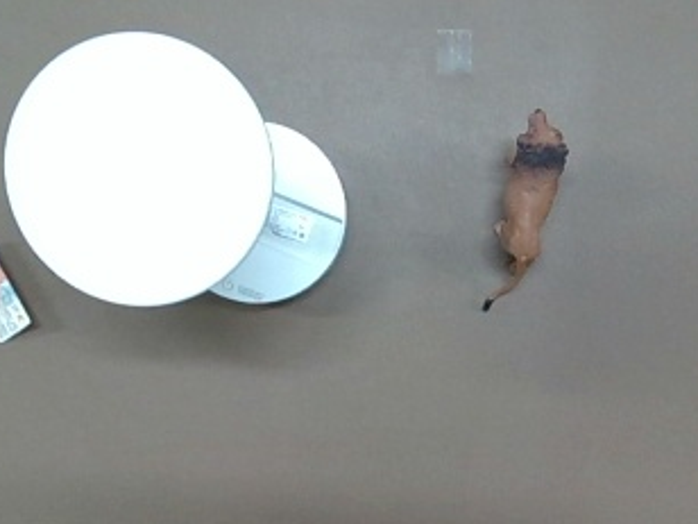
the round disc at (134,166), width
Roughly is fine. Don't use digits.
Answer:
Twelve centimetres
